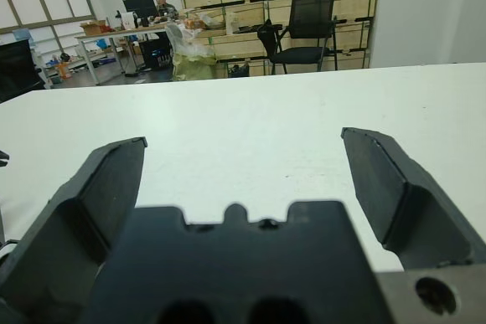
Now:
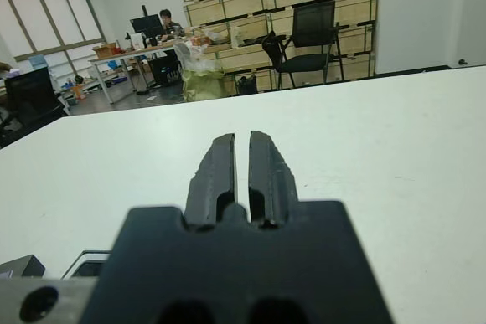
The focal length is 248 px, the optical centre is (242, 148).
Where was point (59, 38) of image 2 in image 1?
[47, 12]
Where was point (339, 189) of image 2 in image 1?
[325, 182]
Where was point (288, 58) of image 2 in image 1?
[283, 49]
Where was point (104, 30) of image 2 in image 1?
[94, 7]
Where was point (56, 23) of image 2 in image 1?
out of view
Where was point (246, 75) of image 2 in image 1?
[239, 64]
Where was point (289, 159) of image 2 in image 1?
[273, 146]
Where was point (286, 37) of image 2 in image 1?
[282, 27]
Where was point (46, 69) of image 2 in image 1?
[27, 41]
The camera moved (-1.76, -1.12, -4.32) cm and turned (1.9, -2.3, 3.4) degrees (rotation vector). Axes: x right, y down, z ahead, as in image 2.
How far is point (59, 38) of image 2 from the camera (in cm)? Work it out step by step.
Same point in image 1: (47, 12)
Lens distortion: small
Corrected for the turn = (47, 12) rotated by (-1.9, 2.3, -3.4) degrees = (59, 37)
Parallax in y = 37 − 38 = -1 px, too small to triangulate
Depth by eye ≈ 435.0 cm
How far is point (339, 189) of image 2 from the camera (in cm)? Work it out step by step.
Same point in image 1: (325, 182)
Lens distortion: small
Corrected for the turn = (325, 182) rotated by (-1.9, 2.3, -3.4) degrees = (339, 186)
Parallax in y = 186 − 189 = -3 px, too small to triangulate
Depth by eye ≈ 29.8 cm
